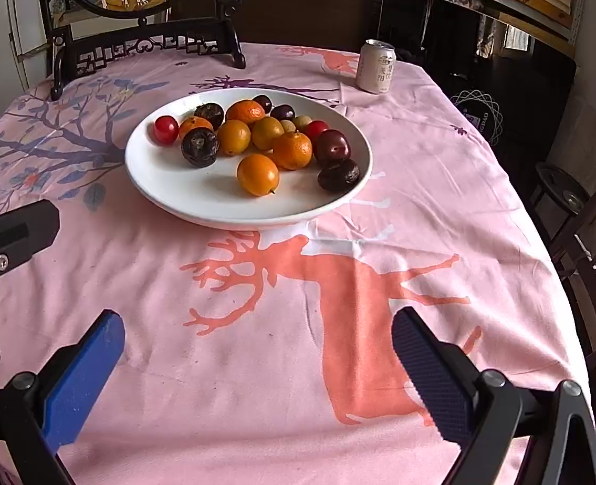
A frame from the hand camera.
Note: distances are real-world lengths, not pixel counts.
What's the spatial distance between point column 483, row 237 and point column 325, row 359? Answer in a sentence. I get 211 mm.
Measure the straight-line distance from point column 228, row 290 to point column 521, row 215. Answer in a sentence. My estimate is 345 mm.
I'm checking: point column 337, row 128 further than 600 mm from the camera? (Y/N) N
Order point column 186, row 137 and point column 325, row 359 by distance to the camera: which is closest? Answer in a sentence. It looks like point column 325, row 359 is nearer.
